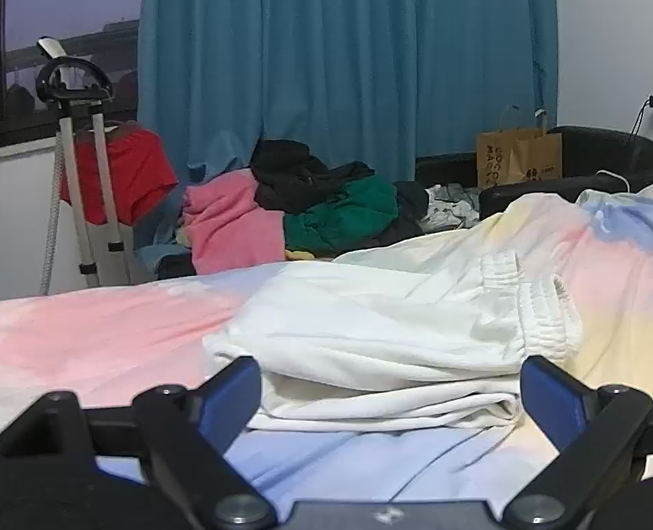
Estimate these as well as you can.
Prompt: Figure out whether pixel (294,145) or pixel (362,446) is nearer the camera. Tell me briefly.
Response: That's pixel (362,446).

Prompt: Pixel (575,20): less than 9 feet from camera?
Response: yes

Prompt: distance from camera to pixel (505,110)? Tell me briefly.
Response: Roughly 6.6 feet from the viewpoint.

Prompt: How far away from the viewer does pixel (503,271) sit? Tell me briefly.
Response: Roughly 1.8 feet from the viewpoint.

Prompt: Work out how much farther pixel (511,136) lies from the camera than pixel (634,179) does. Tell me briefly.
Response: 1.2 feet behind.

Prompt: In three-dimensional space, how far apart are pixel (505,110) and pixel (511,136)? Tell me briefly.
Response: Around 1.3 feet, point to point.

